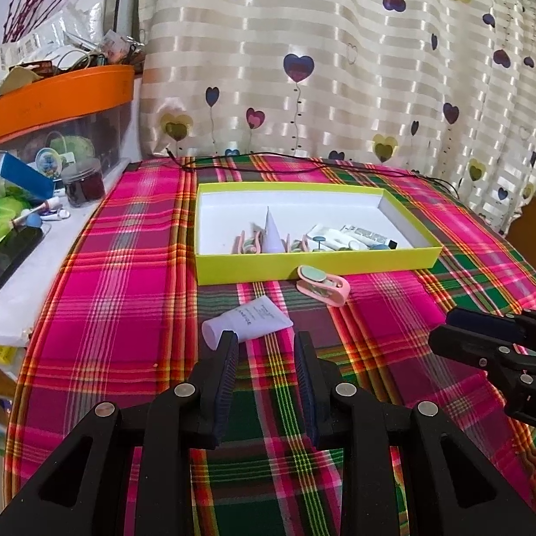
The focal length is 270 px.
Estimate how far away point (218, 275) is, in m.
0.24
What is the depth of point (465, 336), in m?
0.12
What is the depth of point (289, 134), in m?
0.56
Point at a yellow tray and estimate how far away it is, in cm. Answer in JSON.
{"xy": [248, 268], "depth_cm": 23.9}
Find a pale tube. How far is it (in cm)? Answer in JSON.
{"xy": [247, 318], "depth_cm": 19.7}
